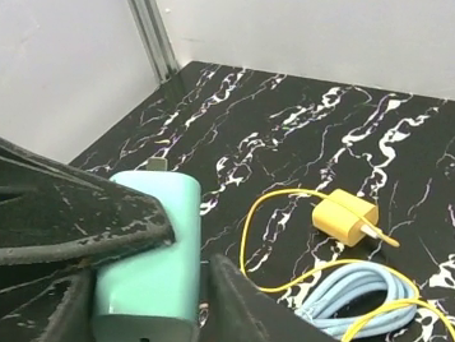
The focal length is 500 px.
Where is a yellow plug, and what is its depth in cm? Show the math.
Location: (346, 220)
Edges: (319, 204), (375, 232)
Apparent size = √((375 - 319)² + (232 - 204)²) = 63 px
Real size ≈ 5.5 cm
Distance = focal length × real size / apparent size = 500 × 5.5 / 63 = 43.7 cm
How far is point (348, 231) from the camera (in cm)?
44.5
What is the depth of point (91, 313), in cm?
12.1
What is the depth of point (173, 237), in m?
0.12
